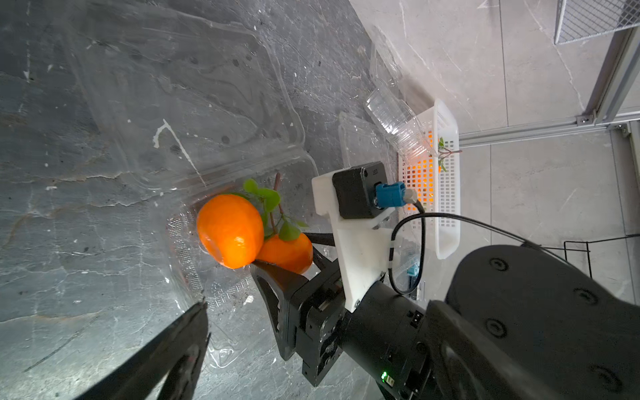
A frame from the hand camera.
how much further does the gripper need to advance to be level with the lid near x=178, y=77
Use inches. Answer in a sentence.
The forward offset of the lid near x=178, y=77 from the gripper's fingertips along the gripper's pointing direction is 6.7in.
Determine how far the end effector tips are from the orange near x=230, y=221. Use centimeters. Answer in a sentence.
Measured at the fingertips, my distance to the orange near x=230, y=221 is 12.0cm.
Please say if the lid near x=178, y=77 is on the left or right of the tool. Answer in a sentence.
The side of the gripper that the lid near x=178, y=77 is on is the left.
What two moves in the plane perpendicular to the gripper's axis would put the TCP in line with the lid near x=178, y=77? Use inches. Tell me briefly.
Go 5.2in to the left and 3.3in up.
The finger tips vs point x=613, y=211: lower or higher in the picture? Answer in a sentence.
In the picture, the finger tips appear lower than point x=613, y=211.
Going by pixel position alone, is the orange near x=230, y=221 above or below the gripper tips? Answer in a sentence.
The orange near x=230, y=221 appears above the gripper tips in the picture.
